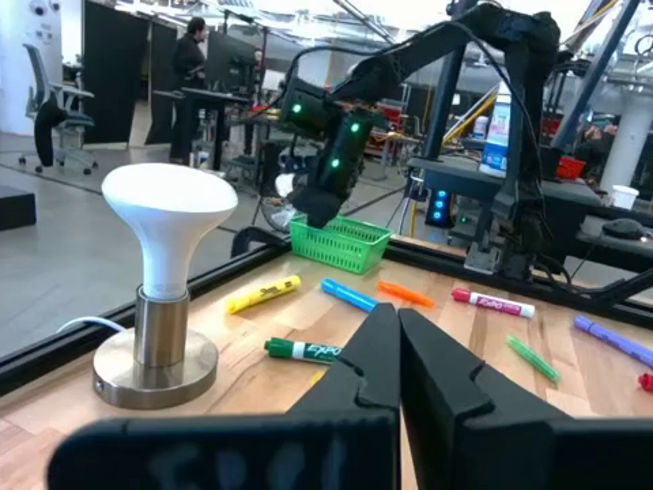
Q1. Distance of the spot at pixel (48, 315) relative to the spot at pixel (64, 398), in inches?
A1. The distance from the spot at pixel (64, 398) to the spot at pixel (48, 315) is 67 inches.

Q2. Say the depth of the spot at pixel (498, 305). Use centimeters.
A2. The spot at pixel (498, 305) lies at roughly 46 centimeters from the camera.

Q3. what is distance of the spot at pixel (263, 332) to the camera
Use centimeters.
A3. The spot at pixel (263, 332) appears at a camera distance of 39 centimeters.

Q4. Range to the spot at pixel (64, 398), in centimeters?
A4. Seen from the camera, the spot at pixel (64, 398) lies at a depth of 30 centimeters.

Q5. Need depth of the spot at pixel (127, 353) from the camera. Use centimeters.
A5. The spot at pixel (127, 353) has a depth from the camera of 34 centimeters.

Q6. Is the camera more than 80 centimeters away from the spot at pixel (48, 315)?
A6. Yes

